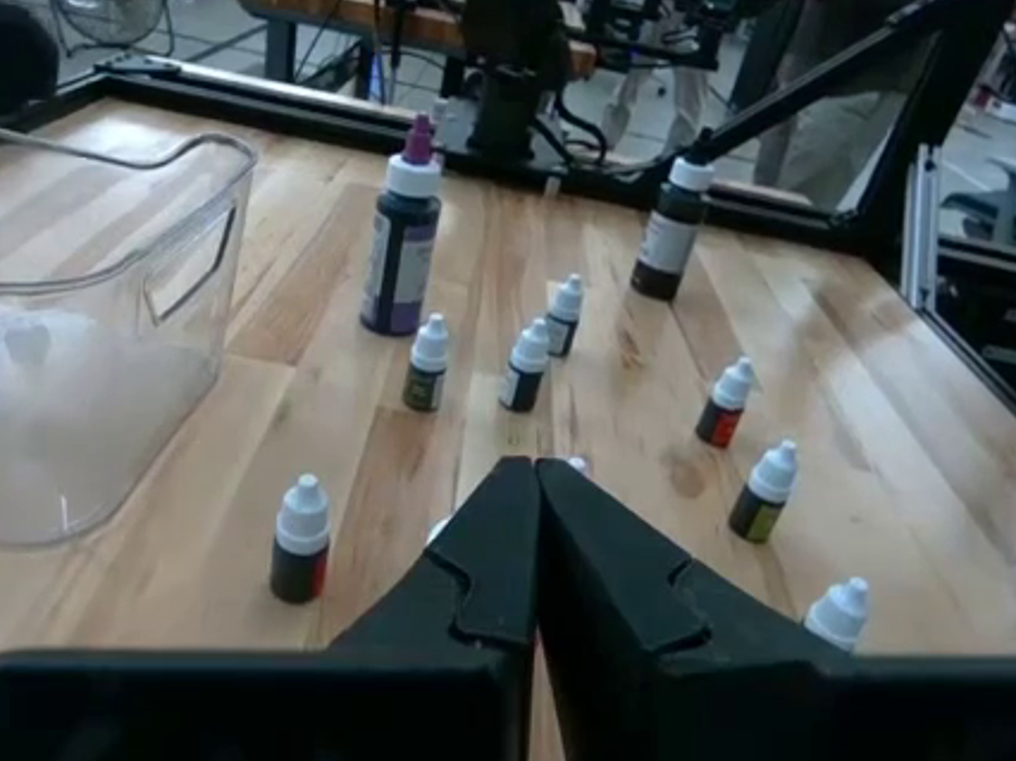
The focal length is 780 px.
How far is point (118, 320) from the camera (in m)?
0.246
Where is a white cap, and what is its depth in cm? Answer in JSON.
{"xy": [306, 502], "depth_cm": 25.0}
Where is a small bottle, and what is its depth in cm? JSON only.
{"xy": [771, 478], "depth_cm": 32.8}
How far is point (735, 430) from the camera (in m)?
0.418
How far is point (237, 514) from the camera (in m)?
0.294
